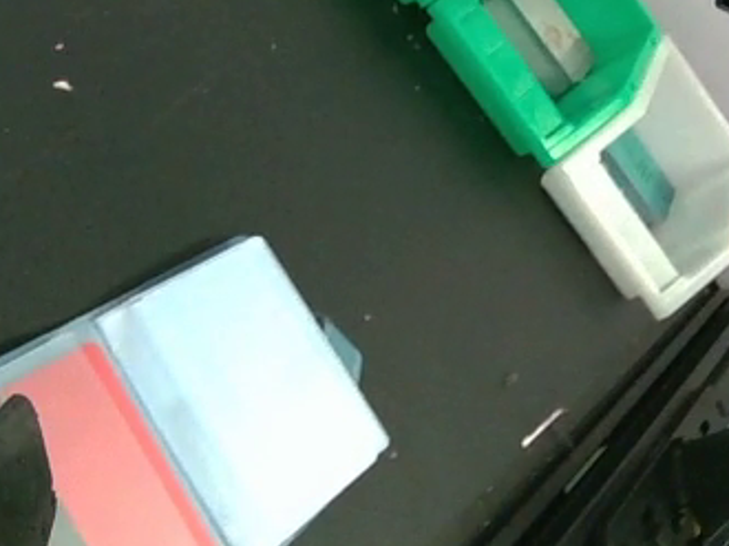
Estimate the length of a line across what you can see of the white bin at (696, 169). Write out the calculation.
Real span ≈ 11.8 cm
Edge pixels: (612, 122), (726, 268)
Apparent span = √((726 - 612)² + (268 - 122)²) = 185 px
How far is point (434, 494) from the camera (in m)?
0.364
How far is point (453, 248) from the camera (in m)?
0.458
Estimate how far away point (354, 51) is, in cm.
47.5
